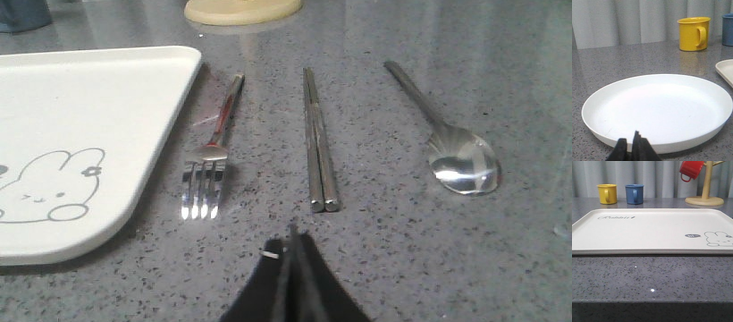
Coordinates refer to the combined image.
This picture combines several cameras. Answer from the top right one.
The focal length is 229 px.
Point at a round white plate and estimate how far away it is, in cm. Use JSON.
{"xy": [657, 109], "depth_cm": 30.8}
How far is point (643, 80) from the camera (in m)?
0.375
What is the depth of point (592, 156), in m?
0.234
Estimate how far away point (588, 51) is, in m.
0.656
